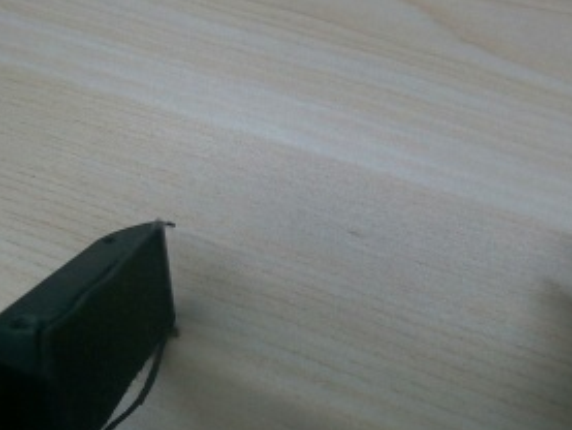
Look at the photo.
### What's the distance to the spot at pixel (58,242) from the camera position?
[A] 0.141 m [B] 0.229 m [C] 0.087 m
A

### Estimate depth: the spot at pixel (457,102).
[A] 0.100 m [B] 0.151 m
B

### Which is closest to the camera between the spot at pixel (331,395) and the spot at pixel (141,129)?
[A] the spot at pixel (331,395) [B] the spot at pixel (141,129)
A

### What's the camera's distance to the spot at pixel (292,201)?
[A] 0.215 m [B] 0.139 m
B

### How far away does the spot at pixel (236,412) sit from the point where this was shot?
[A] 0.112 m [B] 0.298 m [C] 0.183 m [D] 0.485 m
A

### How far off is the spot at pixel (354,236) from whoever took this picture?
[A] 0.235 m [B] 0.131 m
B

### Can you measure the spot at pixel (331,395) to the spot at pixel (236,412)?
[A] 0.024 m [B] 0.013 m [C] 0.043 m [D] 0.007 m
A

### How far does the spot at pixel (58,242) sit from the spot at pixel (354,236)?
[A] 0.128 m [B] 0.060 m [C] 0.041 m [D] 0.087 m
D

